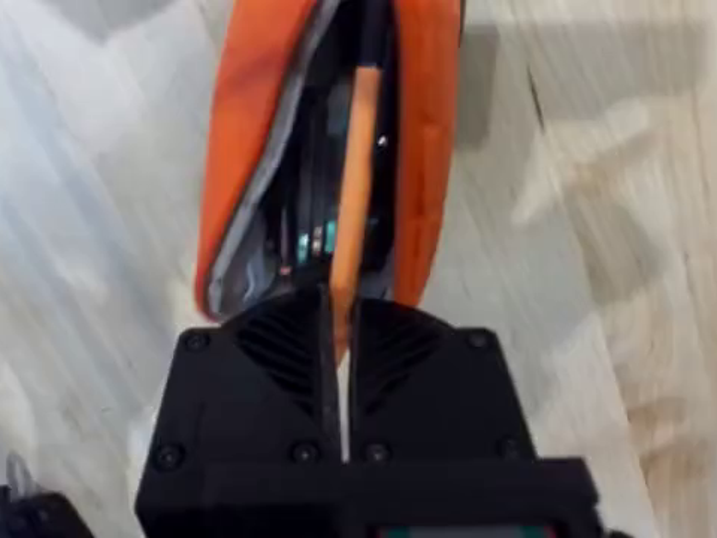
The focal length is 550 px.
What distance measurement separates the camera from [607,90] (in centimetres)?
25.9

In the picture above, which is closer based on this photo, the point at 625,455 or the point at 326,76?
the point at 326,76

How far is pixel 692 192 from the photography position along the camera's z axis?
0.893 feet

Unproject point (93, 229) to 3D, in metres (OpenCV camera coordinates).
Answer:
(-0.153, -0.023, 0.309)

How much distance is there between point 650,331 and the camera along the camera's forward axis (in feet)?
0.985

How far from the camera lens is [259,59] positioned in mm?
193

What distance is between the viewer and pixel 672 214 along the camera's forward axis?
0.277 meters

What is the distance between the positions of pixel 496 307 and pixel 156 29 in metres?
0.228

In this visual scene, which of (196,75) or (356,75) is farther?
(196,75)

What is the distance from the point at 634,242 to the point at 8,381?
39.1 centimetres

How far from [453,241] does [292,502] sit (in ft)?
0.701

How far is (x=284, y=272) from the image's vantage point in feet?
0.874

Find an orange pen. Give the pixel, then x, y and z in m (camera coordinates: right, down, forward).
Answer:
[356, 195], at (-0.001, -0.026, 0.190)

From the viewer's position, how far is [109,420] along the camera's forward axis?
0.360 m

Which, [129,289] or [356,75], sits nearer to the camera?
[356,75]

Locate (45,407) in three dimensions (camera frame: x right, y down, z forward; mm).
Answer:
(-211, 94, 361)

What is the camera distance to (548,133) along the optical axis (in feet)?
0.879

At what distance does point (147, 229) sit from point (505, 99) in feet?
0.668
